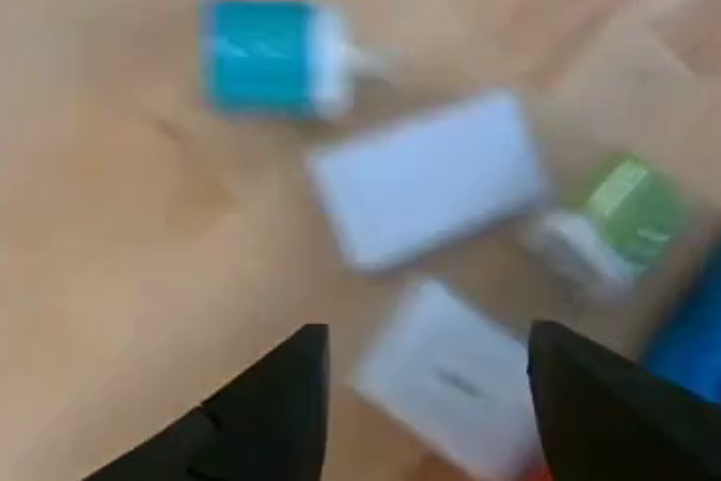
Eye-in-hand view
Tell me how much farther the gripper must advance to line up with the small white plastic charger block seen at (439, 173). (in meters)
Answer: 0.082 meters ahead.
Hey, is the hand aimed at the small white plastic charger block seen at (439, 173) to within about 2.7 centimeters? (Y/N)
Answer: Y
